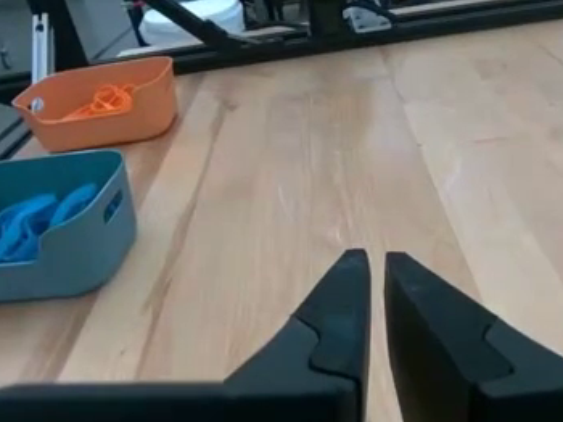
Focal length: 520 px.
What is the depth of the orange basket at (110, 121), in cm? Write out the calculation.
True span ≈ 15.0 cm
Opposite edges: (23, 118), (176, 95)
Apparent span = √((176 − 23)² + (118 − 95)²) = 155 px
Distance = focal length × true span ÷ apparent span = 520 × 15.0 ÷ 155 = 50.3 cm
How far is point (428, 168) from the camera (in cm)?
41.5
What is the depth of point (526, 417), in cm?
4.8
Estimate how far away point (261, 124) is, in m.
0.534
